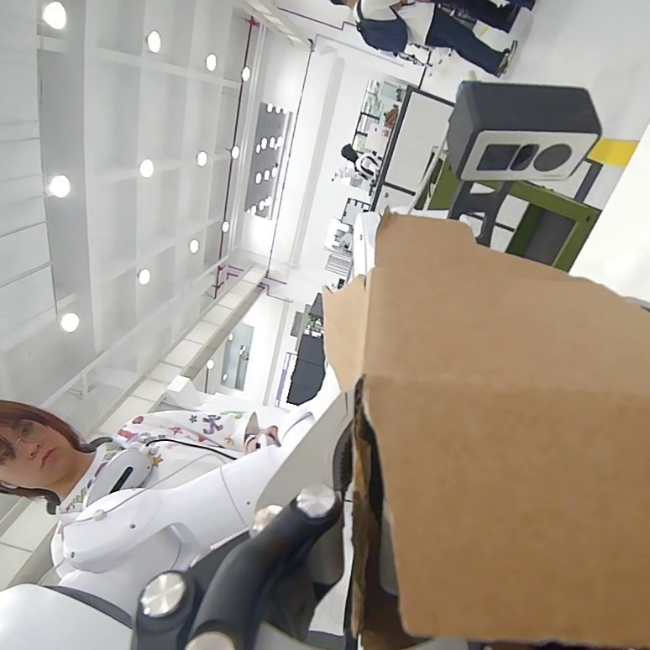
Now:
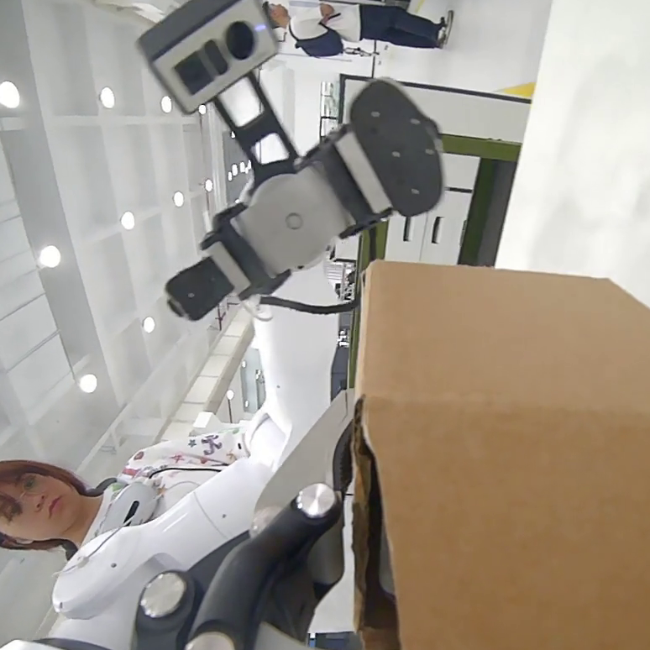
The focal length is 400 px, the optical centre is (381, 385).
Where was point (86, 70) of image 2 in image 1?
[138, 9]
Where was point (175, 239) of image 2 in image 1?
[190, 198]
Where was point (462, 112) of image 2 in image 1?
hidden
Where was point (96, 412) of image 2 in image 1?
[71, 353]
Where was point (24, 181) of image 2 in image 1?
[51, 105]
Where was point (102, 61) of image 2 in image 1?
[157, 4]
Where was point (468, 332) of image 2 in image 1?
moved
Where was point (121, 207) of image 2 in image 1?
[142, 154]
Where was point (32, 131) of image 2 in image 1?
[70, 57]
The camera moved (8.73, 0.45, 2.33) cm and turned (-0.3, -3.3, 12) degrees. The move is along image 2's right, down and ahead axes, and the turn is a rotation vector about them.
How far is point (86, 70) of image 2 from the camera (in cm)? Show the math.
Match in image 1: (138, 9)
Lens distortion: too large to triangulate
Depth ≈ 415.5 cm
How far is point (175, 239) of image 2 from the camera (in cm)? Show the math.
Match in image 1: (190, 198)
Lens distortion: small
With the camera's turn undone = (190, 198) rotated by (0.3, 3.3, -12) degrees = (183, 241)
Shift in x = 183 − 175 = 8 px, too small to triangulate
Depth ≈ 609.5 cm
